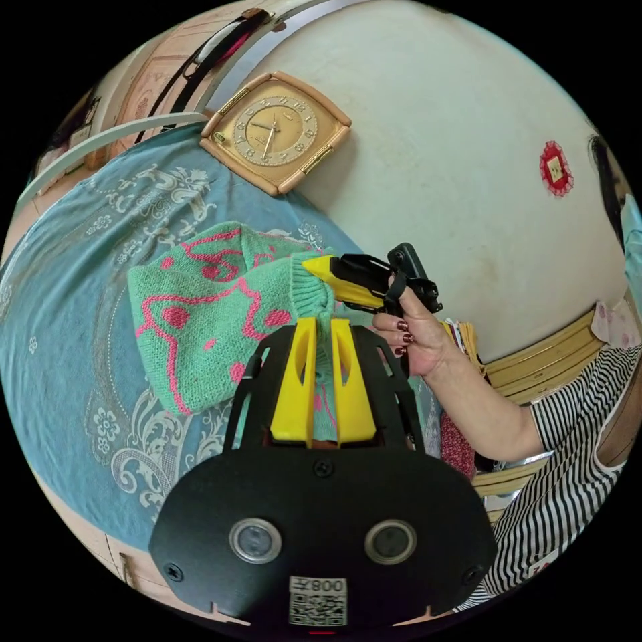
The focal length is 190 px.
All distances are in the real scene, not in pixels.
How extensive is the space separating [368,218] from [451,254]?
1.839ft

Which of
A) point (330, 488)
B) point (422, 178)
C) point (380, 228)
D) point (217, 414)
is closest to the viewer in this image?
point (330, 488)

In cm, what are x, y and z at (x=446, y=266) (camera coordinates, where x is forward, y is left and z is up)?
(101.6, -79.1, 38.7)

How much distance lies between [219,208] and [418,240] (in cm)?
99.9

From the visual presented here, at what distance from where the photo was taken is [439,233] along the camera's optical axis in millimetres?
863

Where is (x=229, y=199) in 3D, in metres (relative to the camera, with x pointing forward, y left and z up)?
(0.500, 0.317, 0.428)

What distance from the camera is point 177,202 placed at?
0.368 metres

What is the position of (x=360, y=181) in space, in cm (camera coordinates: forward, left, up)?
(74.7, -18.4, 71.0)

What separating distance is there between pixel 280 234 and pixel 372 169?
572mm

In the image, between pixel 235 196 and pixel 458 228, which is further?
pixel 458 228

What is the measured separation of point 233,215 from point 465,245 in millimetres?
1209

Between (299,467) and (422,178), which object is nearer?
(299,467)

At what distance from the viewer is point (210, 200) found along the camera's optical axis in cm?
44.9

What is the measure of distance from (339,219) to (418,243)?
1.564 feet

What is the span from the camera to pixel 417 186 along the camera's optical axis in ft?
2.309

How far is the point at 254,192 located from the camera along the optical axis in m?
0.599

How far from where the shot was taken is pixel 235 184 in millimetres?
545

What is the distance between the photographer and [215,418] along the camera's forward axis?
29.9cm

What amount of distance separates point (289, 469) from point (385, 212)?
3.555 ft

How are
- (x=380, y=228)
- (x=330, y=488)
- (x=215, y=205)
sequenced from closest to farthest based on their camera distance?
(x=330, y=488) < (x=215, y=205) < (x=380, y=228)

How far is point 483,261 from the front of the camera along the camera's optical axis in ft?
2.995

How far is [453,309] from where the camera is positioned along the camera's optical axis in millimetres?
1288

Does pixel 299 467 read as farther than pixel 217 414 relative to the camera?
No
